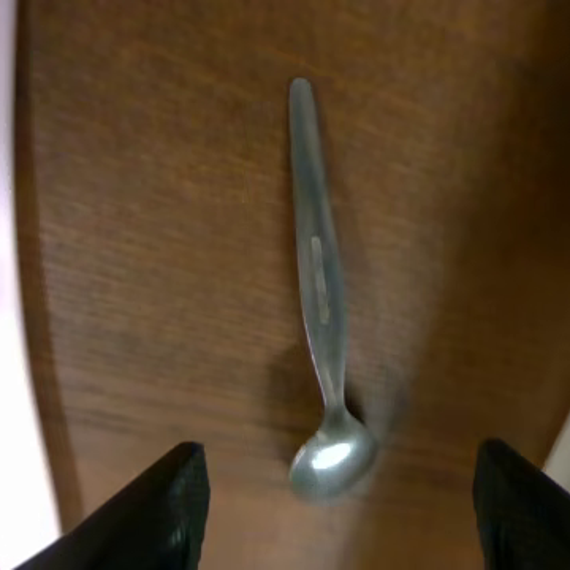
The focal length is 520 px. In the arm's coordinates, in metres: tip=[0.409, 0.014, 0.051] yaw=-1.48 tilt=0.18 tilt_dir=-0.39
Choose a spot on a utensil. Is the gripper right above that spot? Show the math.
Utensil: pixel (334, 458)
Spot straight below the gripper: (325, 343)
Gap right in the picture ~ 0.002 m
Gap up in the picture ~ -0.040 m
Picture right, in the arm's axes = (cos(yaw), sin(yaw)) = (cos(-1.48), sin(-1.48)) = (0.091, -0.996)
Picture up, in the arm's axes = (-sin(yaw), cos(yaw)) = (0.996, 0.091)
Move = gap right * picture right + gap up * picture up = 0.002 * (0.091, -0.996) + (-0.040) * (0.996, 0.091) = (-0.040, -0.006) m
Goal = tip + move = (0.409, 0.014) + (-0.040, -0.006) = (0.369, 0.008) m
Length of the move = sqrt((-0.040)**2 + (-0.006)**2) = 0.040 m
Lined up (within 0.02 m)? 0.040 >= 0.02, so no
